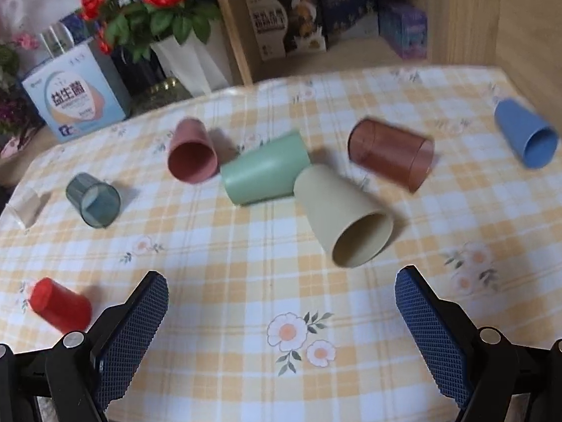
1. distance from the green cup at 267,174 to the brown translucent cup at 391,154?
Around 14.4 cm.
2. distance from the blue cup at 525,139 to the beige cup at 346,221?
Around 28.6 cm.
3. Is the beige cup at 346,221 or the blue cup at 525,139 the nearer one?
The beige cup.
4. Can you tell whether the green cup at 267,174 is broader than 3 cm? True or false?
True.
